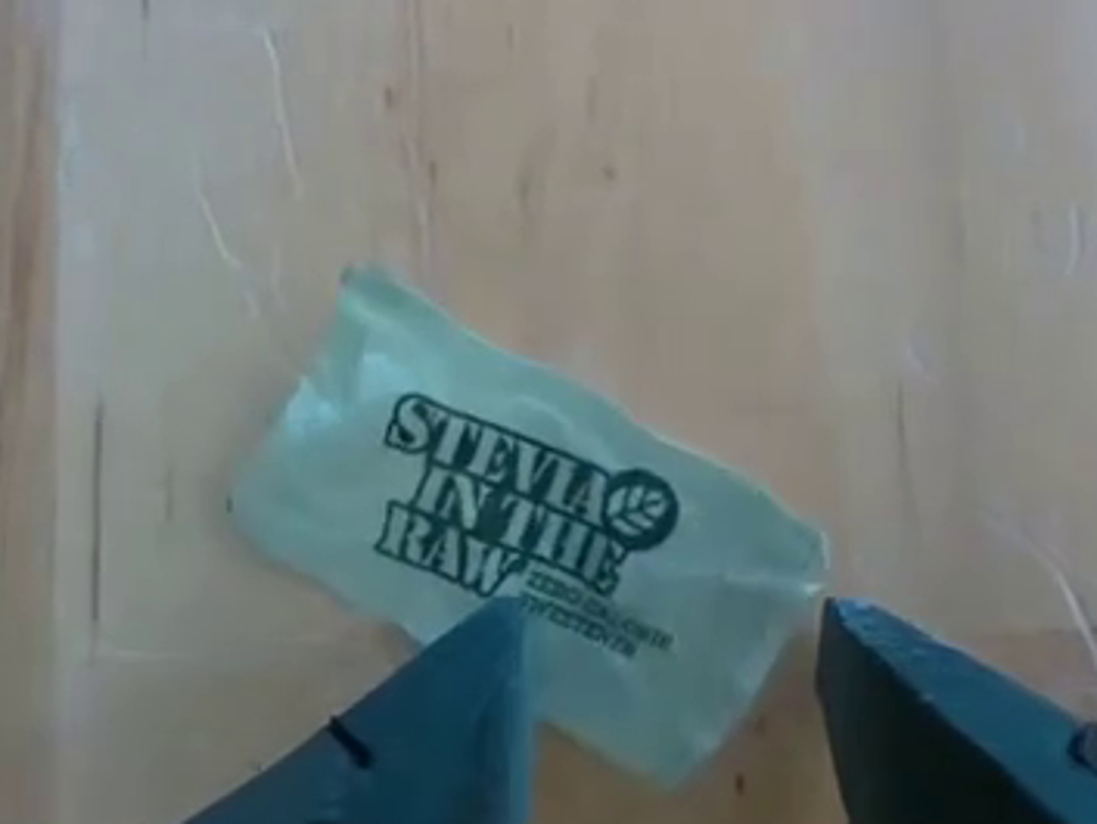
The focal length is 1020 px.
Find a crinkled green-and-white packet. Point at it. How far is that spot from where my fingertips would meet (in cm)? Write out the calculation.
Where the fingertips would meet: at (704, 653), depth ≈ 10.9 cm
Crinkled green-and-white packet: at (455, 483), depth ≈ 11.3 cm
Ahead = object depth − fingertip depth = 11.3 − 10.9 = 0.4 cm
Right of the fingertips ≈ -2.7 cm
Down from the fingertips ≈ -1.8 cm
Straight-line distance = √(ahead² + right² + down²) = √(0.4² + (-2.7)² + (-1.8)²) = 3.3 cm
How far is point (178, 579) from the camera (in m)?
0.113
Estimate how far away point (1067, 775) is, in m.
0.068
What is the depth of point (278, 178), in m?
0.121
